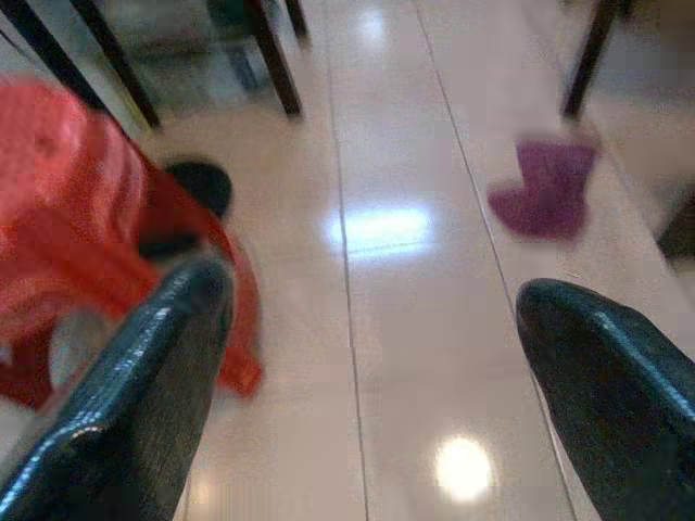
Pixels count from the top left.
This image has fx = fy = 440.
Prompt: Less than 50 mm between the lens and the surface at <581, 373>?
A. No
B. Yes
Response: A. No

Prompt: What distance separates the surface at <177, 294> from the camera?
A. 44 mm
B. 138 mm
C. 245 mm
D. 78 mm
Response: D. 78 mm

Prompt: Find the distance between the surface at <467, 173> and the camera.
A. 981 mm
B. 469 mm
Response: A. 981 mm

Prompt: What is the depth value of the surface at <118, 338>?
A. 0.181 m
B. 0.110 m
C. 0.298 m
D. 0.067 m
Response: D. 0.067 m

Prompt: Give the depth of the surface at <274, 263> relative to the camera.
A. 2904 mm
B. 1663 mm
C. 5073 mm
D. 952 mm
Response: D. 952 mm

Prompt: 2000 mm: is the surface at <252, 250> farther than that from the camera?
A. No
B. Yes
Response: A. No

